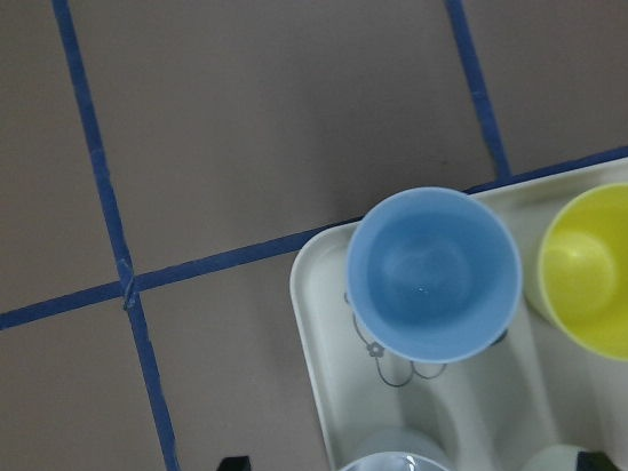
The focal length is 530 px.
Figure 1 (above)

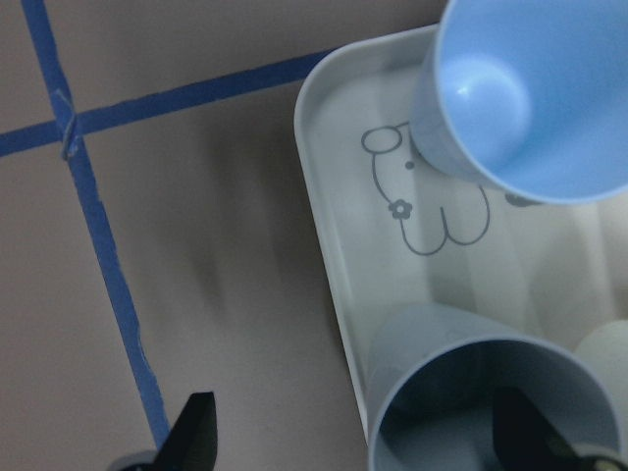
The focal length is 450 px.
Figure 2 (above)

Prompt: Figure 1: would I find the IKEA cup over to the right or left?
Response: right

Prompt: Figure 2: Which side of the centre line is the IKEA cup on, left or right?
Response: right

